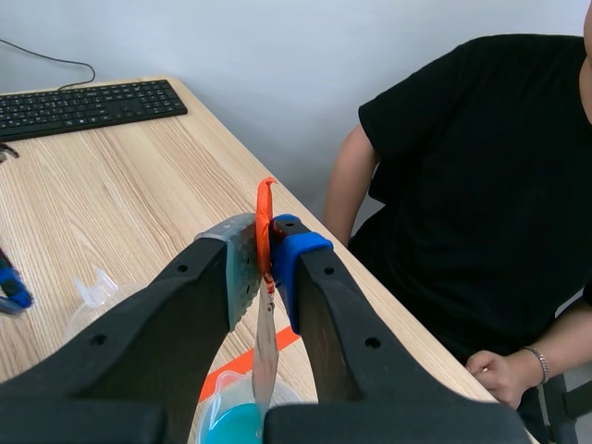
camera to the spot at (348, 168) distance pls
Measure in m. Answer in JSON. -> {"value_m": 0.720}
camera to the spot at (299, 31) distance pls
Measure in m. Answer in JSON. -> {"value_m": 0.732}
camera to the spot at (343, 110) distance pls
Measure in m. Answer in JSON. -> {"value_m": 0.841}
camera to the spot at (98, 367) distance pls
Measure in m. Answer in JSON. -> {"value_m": 0.057}
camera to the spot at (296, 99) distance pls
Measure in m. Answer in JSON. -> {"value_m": 0.831}
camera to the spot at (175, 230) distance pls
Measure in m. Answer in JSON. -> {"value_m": 0.519}
